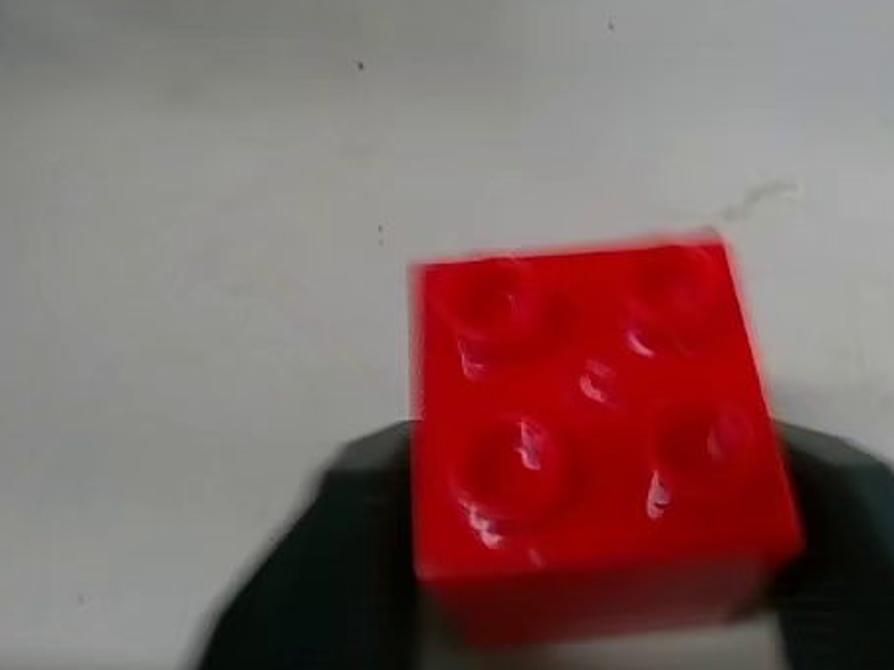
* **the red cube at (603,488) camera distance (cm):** 7.3
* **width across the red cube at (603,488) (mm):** 35
